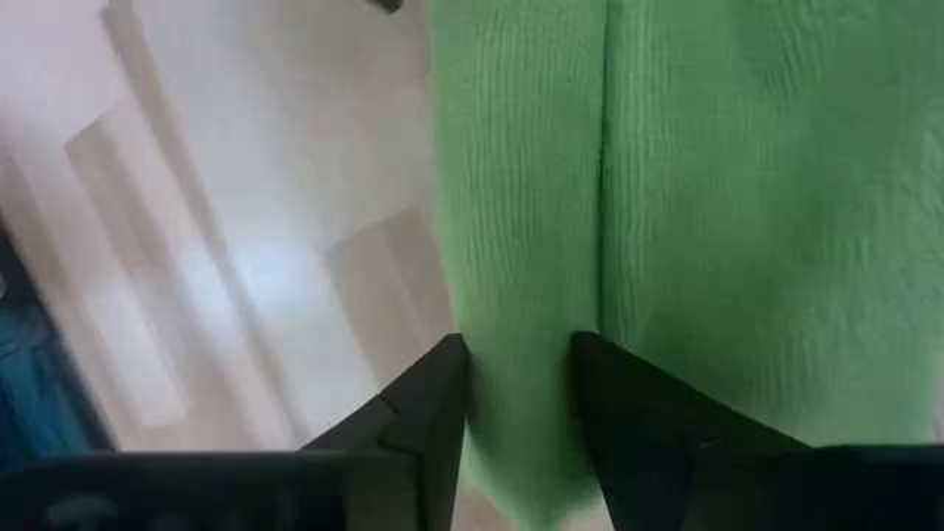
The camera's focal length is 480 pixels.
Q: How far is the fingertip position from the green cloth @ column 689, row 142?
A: 0.056 metres
